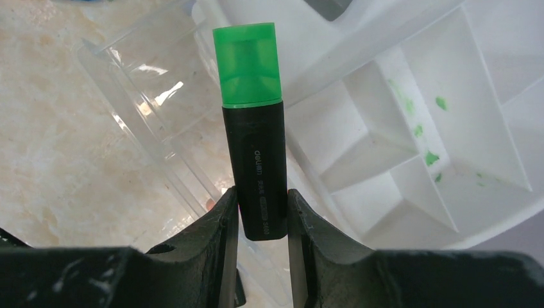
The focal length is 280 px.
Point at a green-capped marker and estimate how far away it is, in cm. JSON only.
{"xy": [246, 51], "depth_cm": 10.8}
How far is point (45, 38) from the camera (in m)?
0.319
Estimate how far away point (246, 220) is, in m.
0.140
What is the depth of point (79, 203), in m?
0.353
